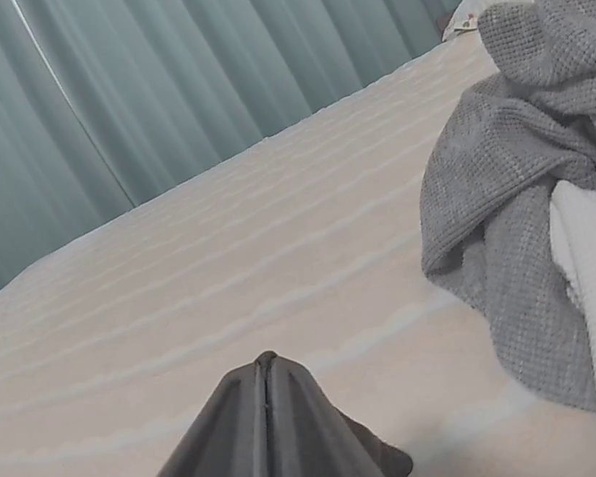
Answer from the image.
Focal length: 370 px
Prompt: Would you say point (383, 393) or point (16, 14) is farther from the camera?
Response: point (16, 14)

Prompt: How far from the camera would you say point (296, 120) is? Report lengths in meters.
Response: approx. 1.269 meters

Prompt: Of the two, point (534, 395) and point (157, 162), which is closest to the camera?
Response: point (534, 395)

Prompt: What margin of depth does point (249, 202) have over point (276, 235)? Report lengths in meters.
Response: approx. 0.152 meters

